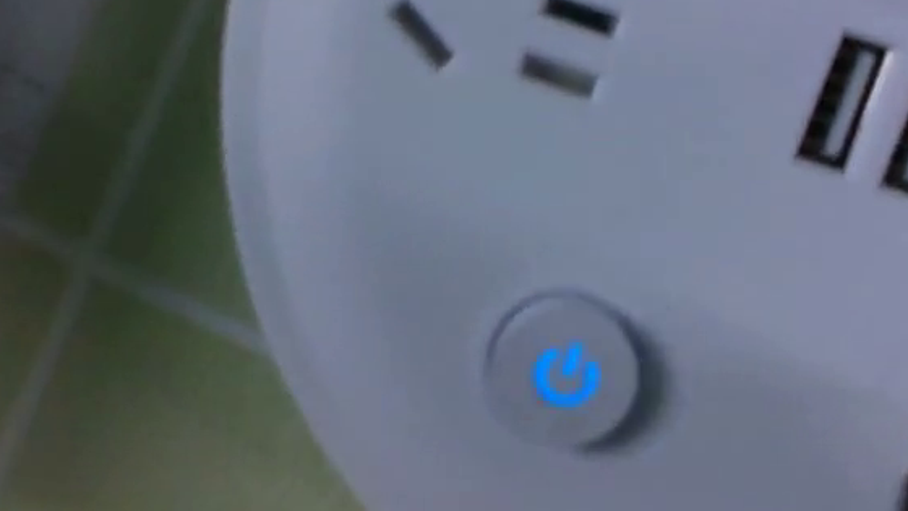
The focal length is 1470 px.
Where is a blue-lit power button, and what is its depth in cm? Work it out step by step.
Location: (566, 364)
Edge pixels: (487, 371), (641, 371)
Size in the image = 641 - 487 = 154 px
Physical size ≈ 1.6 cm
Distance = focal length · physical size / size in the image = 1470 · 1.6 / 154 = 15.3 cm
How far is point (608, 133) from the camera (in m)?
0.152
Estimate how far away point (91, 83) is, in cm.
17.6
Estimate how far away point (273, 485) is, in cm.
18.9
